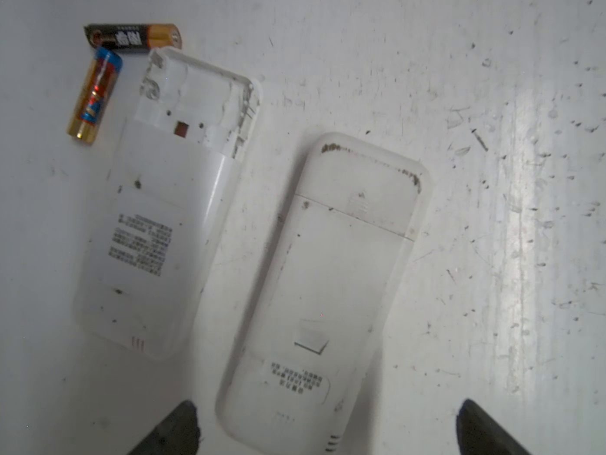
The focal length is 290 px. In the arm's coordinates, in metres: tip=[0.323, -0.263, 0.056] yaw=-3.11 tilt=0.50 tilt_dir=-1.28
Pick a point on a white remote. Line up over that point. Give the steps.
White remote: pixel (162, 218)
Going straight down, the gripper lands at: (331, 376)
Gap right in the picture ~ -0.073 m
Gap up in the picture ~ 0.062 m
Picture right, in the arm's axes = (cos(yaw), sin(yaw)) = (cos(-3.11), sin(-3.11)) = (-1.000, -0.032)
Picture up, in the arm's axes = (-sin(yaw), cos(yaw)) = (0.032, -1.000)
Move = gap right * picture right + gap up * picture up = -0.073 * (-1.000, -0.032) + 0.062 * (0.032, -1.000) = (0.075, -0.060) m
Goal = tip + move = (0.323, -0.263) + (0.075, -0.060) = (0.398, -0.323) m
Distance to move = sqrt(0.075**2 + (-0.060)**2) = 0.096 m
Lined up to begin with (within 0.02 m)? 0.096 >= 0.02, so no
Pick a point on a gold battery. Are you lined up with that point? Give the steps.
Gold battery: pixel (94, 96)
Going straight down, the gripper lands at: (331, 376)
Gap right in the picture ~ -0.113 m
Gap up in the picture ~ 0.119 m
Picture right, in the arm's axes = (cos(yaw), sin(yaw)) = (cos(-3.11), sin(-3.11)) = (-1.000, -0.032)
Picture up, in the arm's axes = (-sin(yaw), cos(yaw)) = (0.032, -1.000)
Move = gap right * picture right + gap up * picture up = -0.113 * (-1.000, -0.032) + 0.119 * (0.032, -1.000) = (0.117, -0.115) m
Goal = tip + move = (0.323, -0.263) + (0.117, -0.115) = (0.440, -0.378) m
Distance to move = sqrt(0.117**2 + (-0.115)**2) = 0.164 m
Lined up (within 0.02 m)? 0.164 >= 0.02, so no
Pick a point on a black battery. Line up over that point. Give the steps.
Black battery: pixel (131, 35)
Going straight down, the gripper lands at: (331, 376)
Gap right in the picture ~ -0.093 m
Gap up in the picture ~ 0.143 m
Picture right, in the arm's axes = (cos(yaw), sin(yaw)) = (cos(-3.11), sin(-3.11)) = (-1.000, -0.032)
Picture up, in the arm's axes = (-sin(yaw), cos(yaw)) = (0.032, -1.000)
Move = gap right * picture right + gap up * picture up = -0.093 * (-1.000, -0.032) + 0.143 * (0.032, -1.000) = (0.098, -0.140) m
Goal = tip + move = (0.323, -0.263) + (0.098, -0.140) = (0.421, -0.403) m
Distance to move = sqrt(0.098**2 + (-0.140)**2) = 0.171 m
Lined up to begin with (within 0.02 m)? 0.171 >= 0.02, so no
